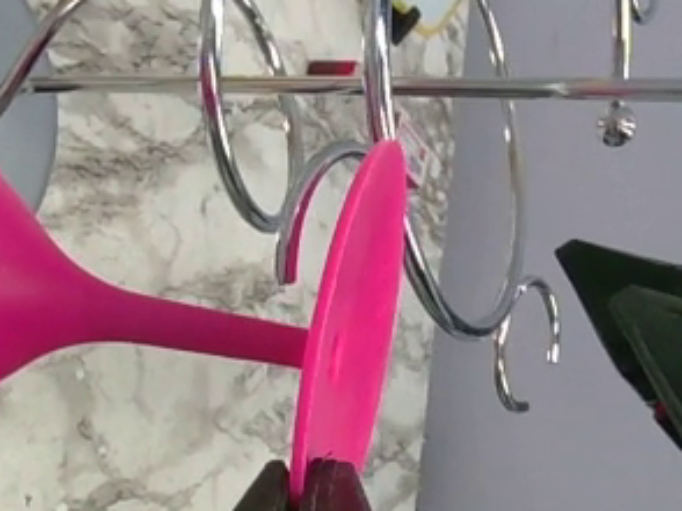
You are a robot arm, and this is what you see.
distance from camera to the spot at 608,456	850mm
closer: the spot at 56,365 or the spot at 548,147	The spot at 56,365
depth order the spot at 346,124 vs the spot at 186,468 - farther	The spot at 346,124
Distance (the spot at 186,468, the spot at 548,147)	530mm
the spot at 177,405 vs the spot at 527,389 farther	The spot at 527,389
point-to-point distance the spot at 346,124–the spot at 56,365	328mm
